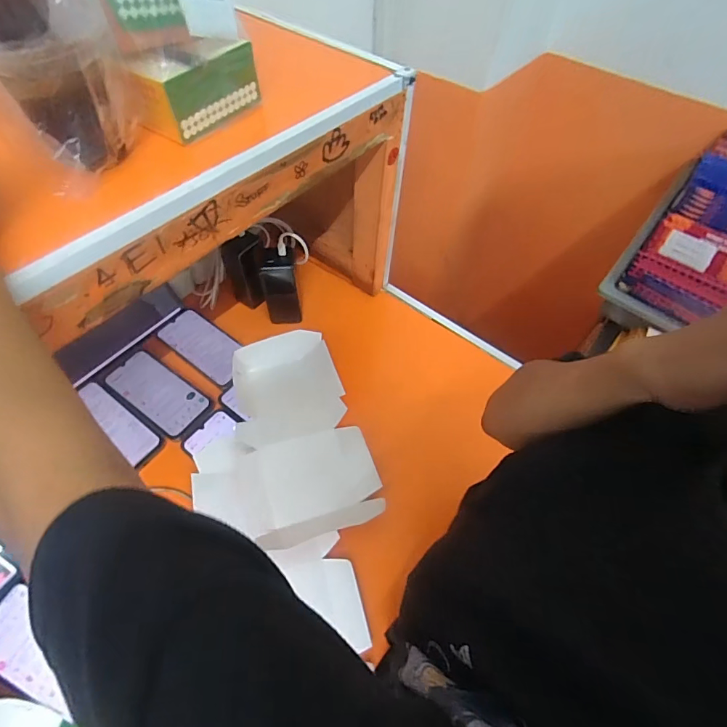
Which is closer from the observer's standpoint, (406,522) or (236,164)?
(236,164)

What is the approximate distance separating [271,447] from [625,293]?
1.927 ft

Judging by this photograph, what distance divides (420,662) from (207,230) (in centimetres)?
37.0

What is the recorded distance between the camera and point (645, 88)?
2.799 ft

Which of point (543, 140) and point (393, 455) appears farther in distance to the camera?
point (543, 140)

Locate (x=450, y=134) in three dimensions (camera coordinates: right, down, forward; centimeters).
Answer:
(19.8, -52.6, 98.8)

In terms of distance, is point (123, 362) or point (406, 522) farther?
point (123, 362)

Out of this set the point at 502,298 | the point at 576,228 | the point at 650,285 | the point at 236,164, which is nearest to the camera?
the point at 236,164

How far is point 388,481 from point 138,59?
528mm

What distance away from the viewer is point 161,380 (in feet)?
2.11

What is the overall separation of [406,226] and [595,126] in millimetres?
481

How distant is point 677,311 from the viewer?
63.9cm

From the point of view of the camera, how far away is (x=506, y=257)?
123.9 cm

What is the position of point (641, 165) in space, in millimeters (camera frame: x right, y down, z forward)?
(619, -441, 975)

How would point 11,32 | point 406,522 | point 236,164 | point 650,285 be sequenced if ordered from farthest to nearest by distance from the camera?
1. point 650,285
2. point 406,522
3. point 236,164
4. point 11,32

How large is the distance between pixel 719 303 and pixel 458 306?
0.78 metres

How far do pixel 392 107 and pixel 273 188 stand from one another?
19.1 centimetres

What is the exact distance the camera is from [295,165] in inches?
17.09

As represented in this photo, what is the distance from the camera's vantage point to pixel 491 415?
42.6 cm

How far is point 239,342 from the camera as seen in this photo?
69.6cm

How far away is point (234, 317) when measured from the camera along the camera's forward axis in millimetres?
724

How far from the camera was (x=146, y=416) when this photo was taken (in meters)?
0.61

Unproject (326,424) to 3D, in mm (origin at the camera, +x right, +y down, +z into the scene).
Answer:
(-54, 86, 600)
